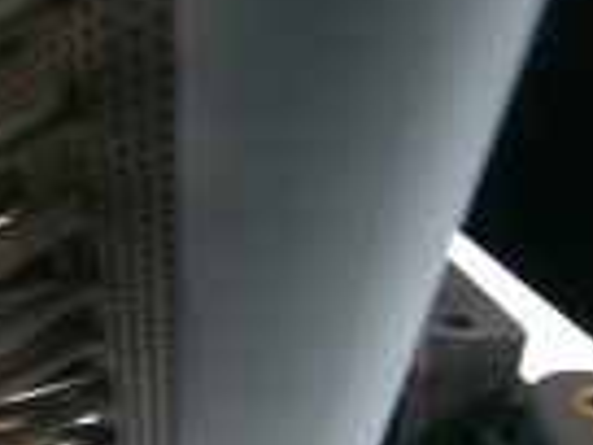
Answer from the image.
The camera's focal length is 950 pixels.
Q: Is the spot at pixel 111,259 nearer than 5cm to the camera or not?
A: No.
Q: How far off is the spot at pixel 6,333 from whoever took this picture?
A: Roughly 7.1cm.
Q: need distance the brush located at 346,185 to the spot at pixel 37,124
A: Roughly 2.1cm.
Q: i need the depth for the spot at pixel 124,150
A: Roughly 6.1cm.
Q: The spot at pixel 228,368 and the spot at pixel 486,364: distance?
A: Roughly 3.2cm.
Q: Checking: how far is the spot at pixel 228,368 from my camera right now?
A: Roughly 6.7cm.
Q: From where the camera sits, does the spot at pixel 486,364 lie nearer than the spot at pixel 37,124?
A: No.
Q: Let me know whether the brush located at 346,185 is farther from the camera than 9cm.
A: No.
